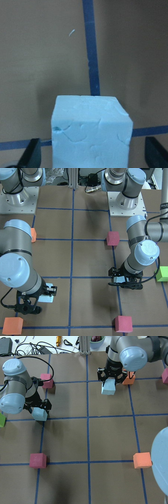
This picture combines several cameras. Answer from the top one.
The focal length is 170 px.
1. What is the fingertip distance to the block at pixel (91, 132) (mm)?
Roughly 42 mm.
